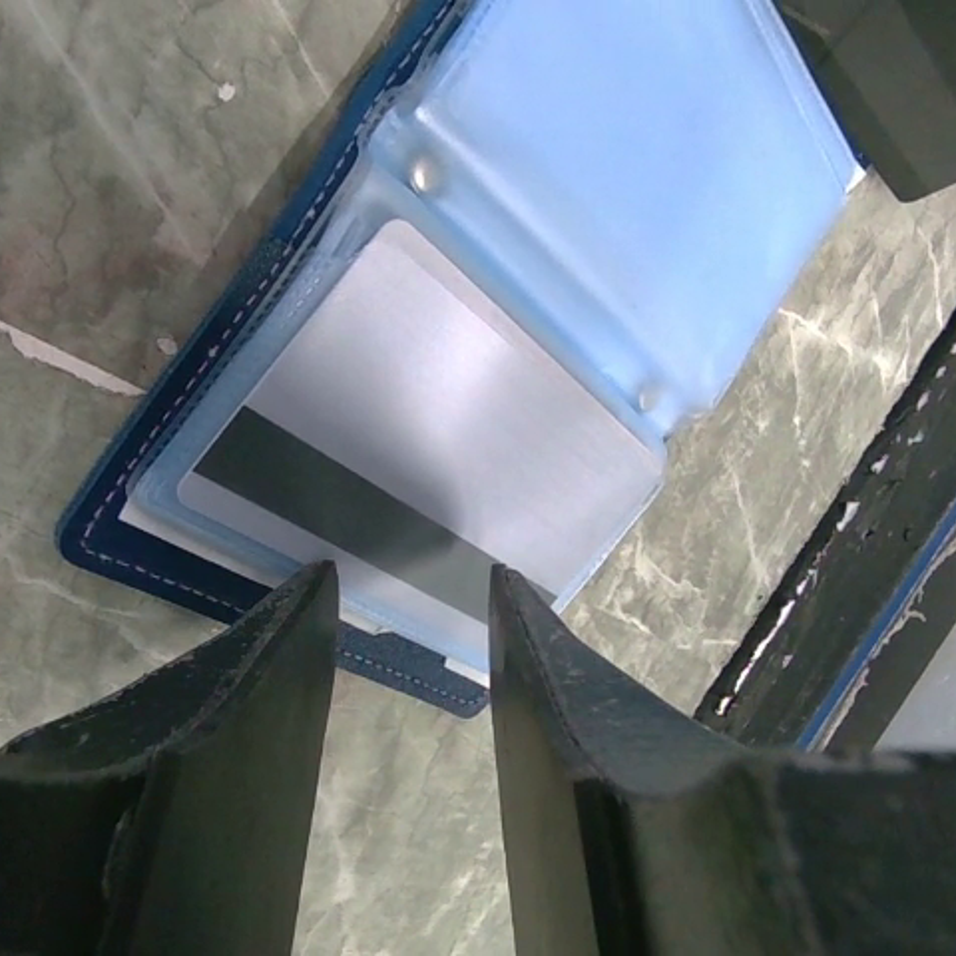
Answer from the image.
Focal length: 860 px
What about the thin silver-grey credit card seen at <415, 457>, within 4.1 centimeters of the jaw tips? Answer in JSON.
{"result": true}
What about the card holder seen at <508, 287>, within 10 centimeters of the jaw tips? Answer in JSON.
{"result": true}
